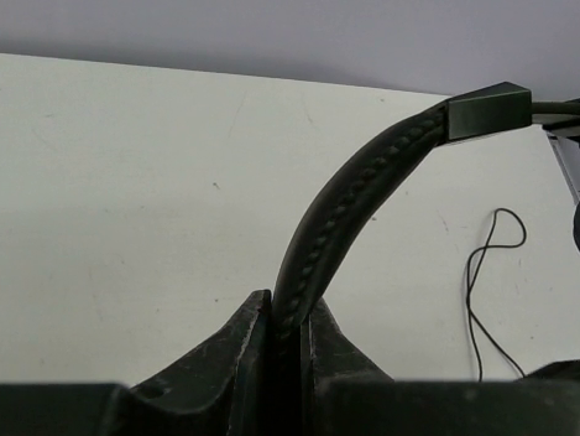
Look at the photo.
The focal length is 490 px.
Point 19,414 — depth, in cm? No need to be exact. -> 4
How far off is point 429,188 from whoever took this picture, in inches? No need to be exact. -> 27
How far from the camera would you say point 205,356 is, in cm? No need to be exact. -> 9
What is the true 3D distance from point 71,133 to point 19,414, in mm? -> 573
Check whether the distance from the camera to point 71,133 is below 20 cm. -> no
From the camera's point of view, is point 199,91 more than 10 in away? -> yes
